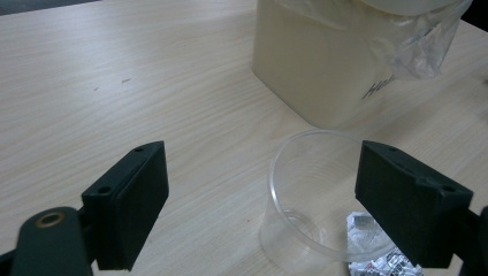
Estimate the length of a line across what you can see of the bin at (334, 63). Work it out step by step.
Real span ≈ 18.6 cm
Opposite edges: (252, 63), (441, 63)
Apparent span = 441 − 252 = 189 px
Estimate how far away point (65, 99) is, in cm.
25.8
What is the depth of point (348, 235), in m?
0.200
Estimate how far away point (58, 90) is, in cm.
26.5
